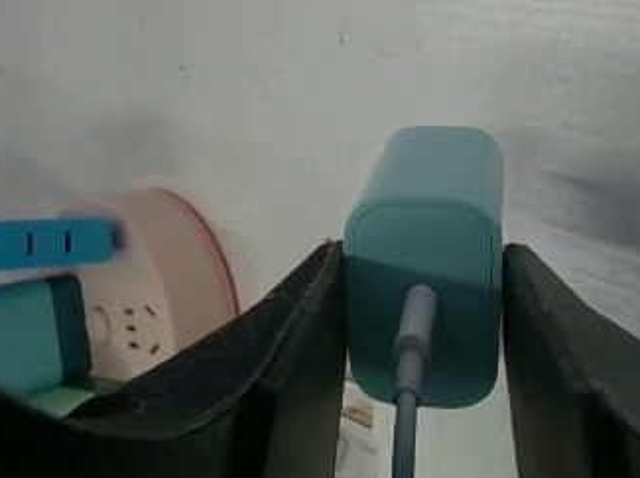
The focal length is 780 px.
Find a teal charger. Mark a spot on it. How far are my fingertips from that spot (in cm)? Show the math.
Where the fingertips would meet: pixel (424, 263), depth ≈ 14.9 cm
Teal charger: pixel (426, 221), depth ≈ 13.1 cm
Forward = object depth − fingertip depth = 13.1 − 14.9 = -1.8 cm
Right of the fingertips ≈ 0.1 cm
Down from the fingertips ≈ -0.9 cm
Straight-line distance = √(forward² + right² + down²) = √((-1.8)² + 0.1² + (-0.9)²) = 2.0 cm
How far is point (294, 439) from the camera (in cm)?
9.1
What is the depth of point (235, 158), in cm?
28.2
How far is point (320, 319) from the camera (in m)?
0.111
